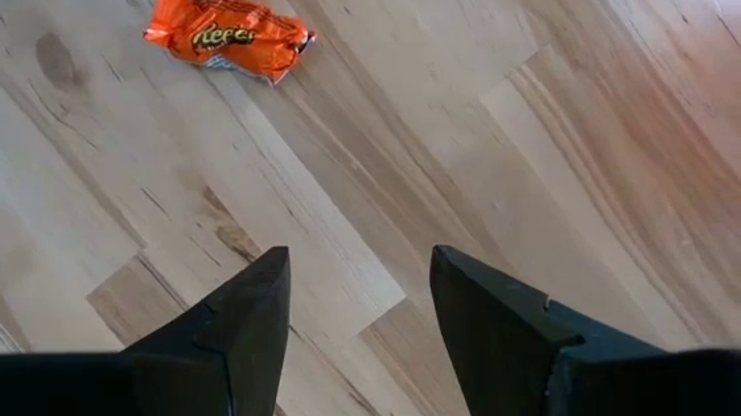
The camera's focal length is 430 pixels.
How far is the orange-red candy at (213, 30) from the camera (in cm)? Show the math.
Real size ≈ 7.1 cm
Opposite edges: (153, 15), (301, 52)
Size in pixels = √((301 - 153)² + (52 - 15)²) = 153 px
Distance from the camera = focal length × real size / size in pixels = 430 × 7.1 / 153 = 20.0 cm
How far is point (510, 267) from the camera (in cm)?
21.5
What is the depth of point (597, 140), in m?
0.21
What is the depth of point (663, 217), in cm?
21.2
